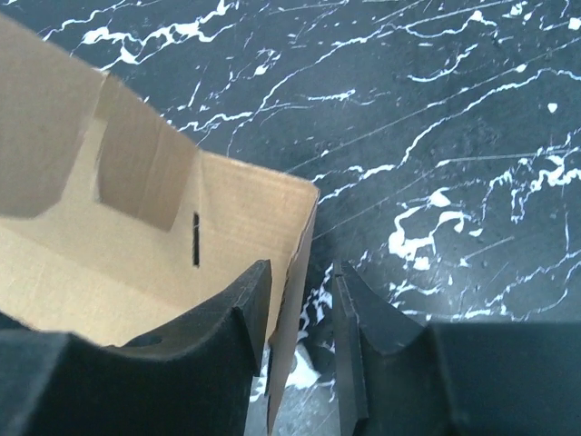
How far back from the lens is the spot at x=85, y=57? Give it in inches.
About 11.1 in from the camera.
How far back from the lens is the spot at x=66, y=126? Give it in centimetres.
Roughly 11.2 cm from the viewpoint.
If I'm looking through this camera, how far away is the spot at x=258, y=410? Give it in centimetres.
It's roughly 19.9 cm from the lens.
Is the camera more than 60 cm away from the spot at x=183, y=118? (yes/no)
no
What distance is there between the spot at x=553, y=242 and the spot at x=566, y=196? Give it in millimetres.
Close to 24 mm.
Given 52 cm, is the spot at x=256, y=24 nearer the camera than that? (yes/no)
yes
